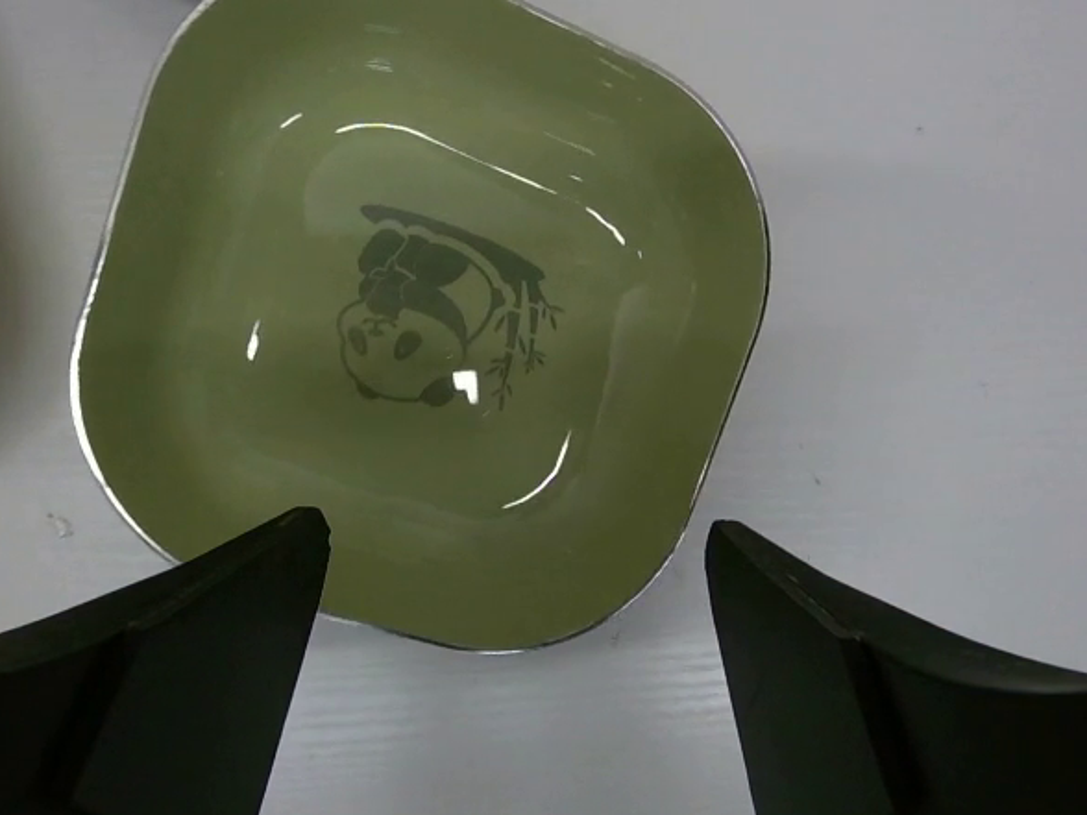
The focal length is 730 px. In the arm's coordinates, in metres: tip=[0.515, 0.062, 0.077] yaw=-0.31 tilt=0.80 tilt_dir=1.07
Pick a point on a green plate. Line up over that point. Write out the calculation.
Green plate: at (427, 287)
Spot straight below the gripper: (481, 488)
Offset right in the image ~ -0.015 m
Offset up in the image ~ 0.055 m
Image right, in the arm's axes = (cos(yaw), sin(yaw)) = (cos(-0.31), sin(-0.31)) = (0.952, -0.305)
Image up, in the arm's axes = (-sin(yaw), cos(yaw)) = (0.305, 0.952)
Move = offset right * image right + offset up * image up = -0.015 * (0.952, -0.305) + 0.055 * (0.305, 0.952) = (0.002, 0.057) m
Target = tip + move = (0.515, 0.062) + (0.002, 0.057) = (0.517, 0.119) m
Length of the move = sqrt(0.002**2 + 0.057**2) = 0.057 m
Lined up to begin with (within 0.02 m)? 0.057 >= 0.02, so no
